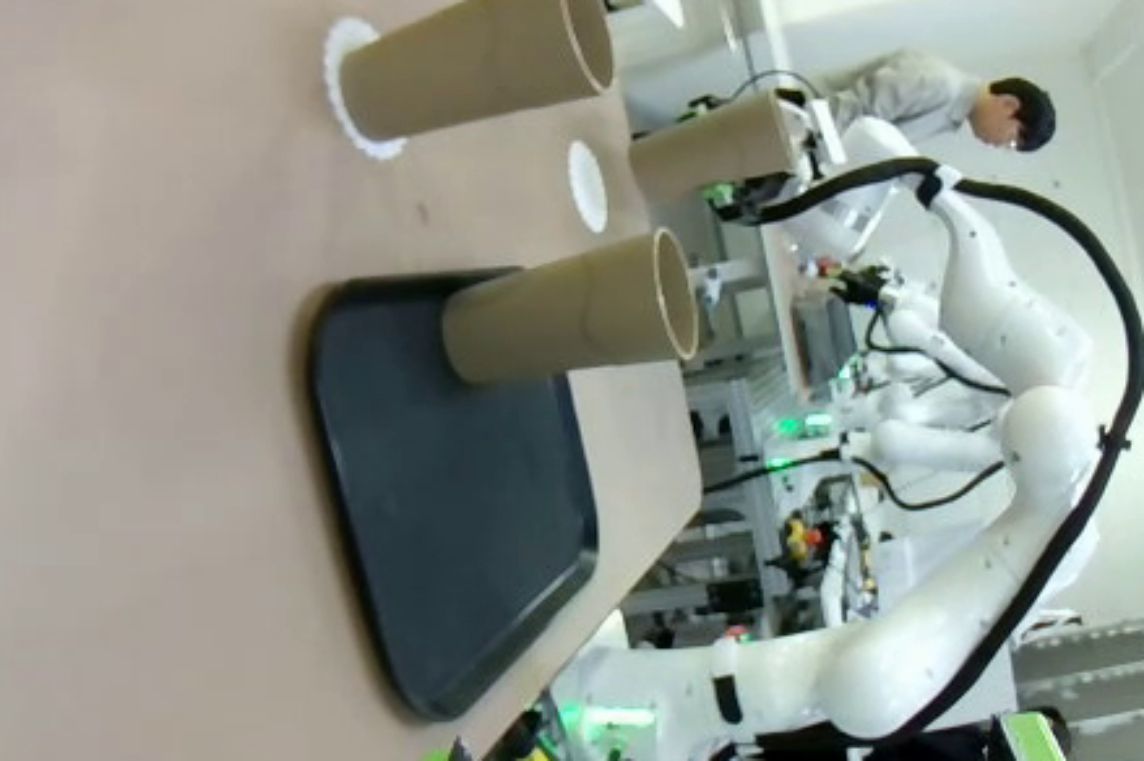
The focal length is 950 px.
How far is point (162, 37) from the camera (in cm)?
39.2
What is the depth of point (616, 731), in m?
1.03
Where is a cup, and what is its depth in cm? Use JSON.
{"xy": [530, 45], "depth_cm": 50.2}
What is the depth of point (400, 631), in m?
0.52
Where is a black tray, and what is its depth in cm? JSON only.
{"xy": [459, 483], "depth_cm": 61.6}
